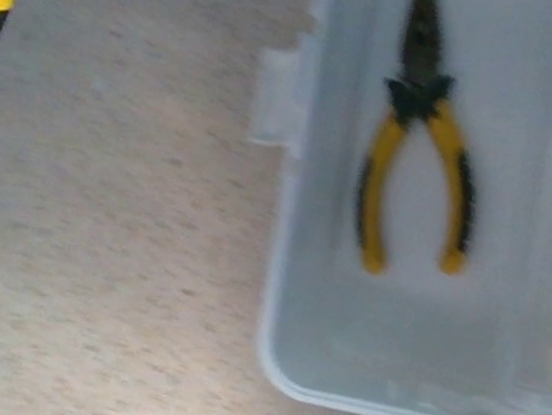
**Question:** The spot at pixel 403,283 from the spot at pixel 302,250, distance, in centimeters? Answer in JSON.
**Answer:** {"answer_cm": 6.2}

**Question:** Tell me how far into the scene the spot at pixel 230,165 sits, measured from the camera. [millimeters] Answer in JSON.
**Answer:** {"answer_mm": 343}

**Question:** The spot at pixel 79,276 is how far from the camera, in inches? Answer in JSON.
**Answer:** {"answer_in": 14.5}

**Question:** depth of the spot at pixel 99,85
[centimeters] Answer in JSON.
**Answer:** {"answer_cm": 38.1}

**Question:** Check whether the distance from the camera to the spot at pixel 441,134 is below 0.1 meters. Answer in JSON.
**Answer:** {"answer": false}

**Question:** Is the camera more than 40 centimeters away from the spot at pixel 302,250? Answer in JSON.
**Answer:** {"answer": false}

